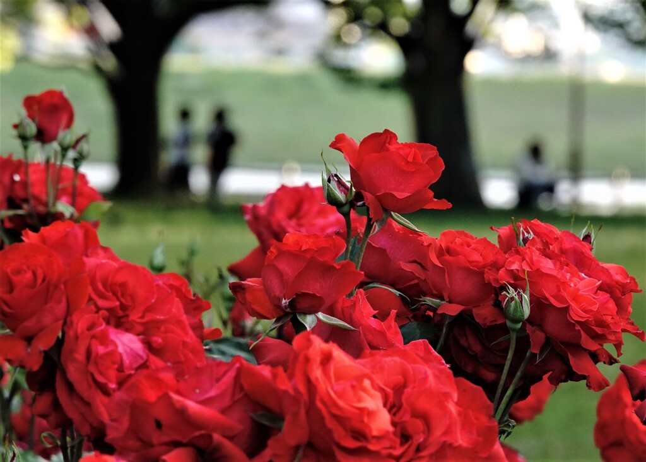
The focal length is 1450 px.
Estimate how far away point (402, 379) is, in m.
0.732
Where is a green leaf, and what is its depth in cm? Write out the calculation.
Pixel: (230, 349)
Edge pixels: (205, 346), (252, 354)
Size in pixels = sqrt((252 - 205)^2 + (354 - 346)^2) = 48 px
Real size: about 3.3 cm
Depth = focal length * real size / size in pixels = 1450 * 3.3 / 48 = 99.7 cm
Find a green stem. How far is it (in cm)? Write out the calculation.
Pixel: (29, 185)
Edge pixels: (24, 141), (34, 225)
Size in pixels = sqrt((34 - 24)^2 + (225 - 141)^2) = 85 px
Real size: about 6.4 cm
Depth = focal length * real size / size in pixels = 1450 * 6.4 / 85 = 109.2 cm
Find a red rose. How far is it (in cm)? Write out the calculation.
Pixel: (568, 296)
Edge pixels: (509, 226), (615, 361)
Size in pixels = sqrt((615 - 509)^2 + (361 - 226)^2) = 172 px
Real size: about 9.8 cm
Depth = focal length * real size / size in pixels = 1450 * 9.8 / 172 = 82.6 cm
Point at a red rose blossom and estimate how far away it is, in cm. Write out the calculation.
Pixel: (287, 221)
Edge pixels: (229, 266), (353, 212)
Size in pixels = sqrt((353 - 229)^2 + (266 - 212)^2) = 135 px
Real size: about 9.8 cm
Depth = focal length * real size / size in pixels = 1450 * 9.8 / 135 = 105.3 cm
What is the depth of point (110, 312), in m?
0.845
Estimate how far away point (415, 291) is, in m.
0.865
